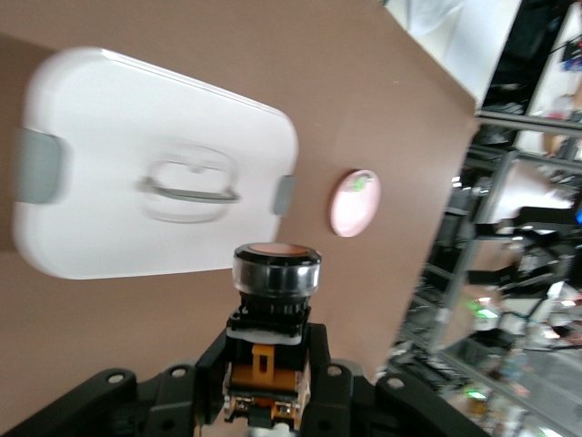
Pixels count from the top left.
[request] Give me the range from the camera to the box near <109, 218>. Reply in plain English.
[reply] 375mm, roughly.
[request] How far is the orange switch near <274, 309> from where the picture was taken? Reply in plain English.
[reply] Roughly 131mm.
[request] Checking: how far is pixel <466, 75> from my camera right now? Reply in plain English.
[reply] 1147mm or so.
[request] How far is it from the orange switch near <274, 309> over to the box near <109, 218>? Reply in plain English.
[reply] Somewhere around 312mm.
